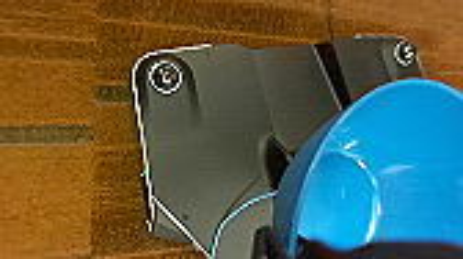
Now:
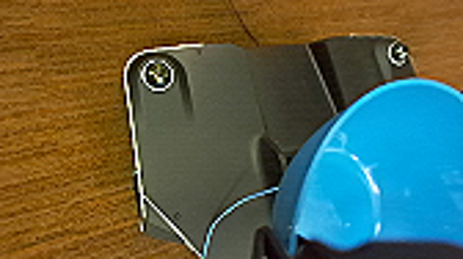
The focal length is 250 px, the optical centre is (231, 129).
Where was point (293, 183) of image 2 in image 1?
on the gripper
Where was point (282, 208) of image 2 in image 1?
on the gripper
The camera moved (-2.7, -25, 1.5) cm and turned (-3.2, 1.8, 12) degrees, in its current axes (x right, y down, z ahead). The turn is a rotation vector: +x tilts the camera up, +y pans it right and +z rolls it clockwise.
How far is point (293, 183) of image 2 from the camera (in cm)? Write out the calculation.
Match in image 1: it moves with the camera, so can't triangulate
Estimated depth ≈ 14.1 cm
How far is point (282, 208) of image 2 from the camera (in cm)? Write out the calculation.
Match in image 1: it moves with the camera, so can't triangulate
Estimated depth ≈ 14.7 cm
